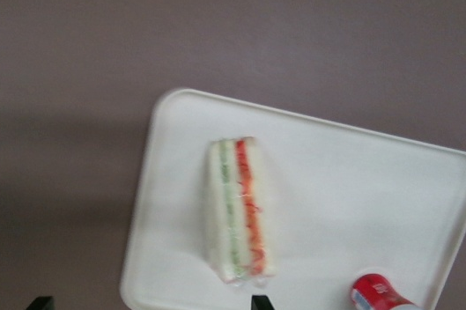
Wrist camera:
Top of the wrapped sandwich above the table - 6.0 cm
